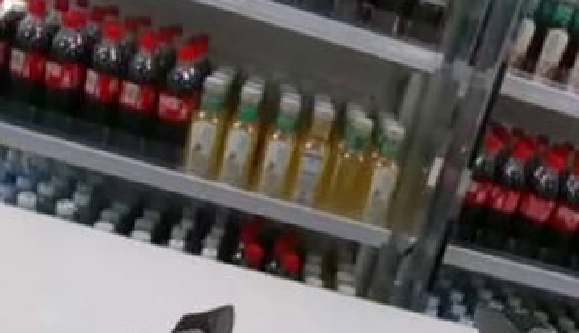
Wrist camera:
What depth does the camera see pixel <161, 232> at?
About 126.4 cm
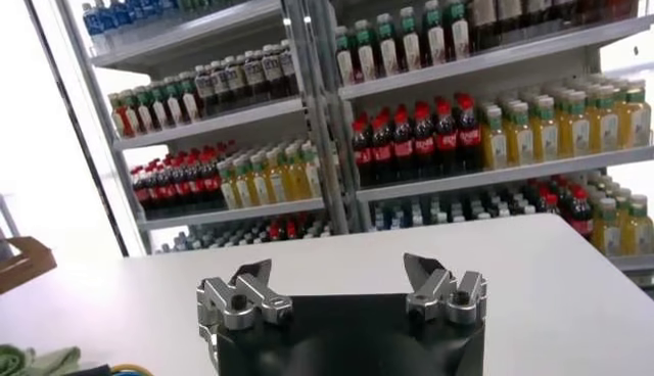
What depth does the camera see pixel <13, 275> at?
About 230.3 cm
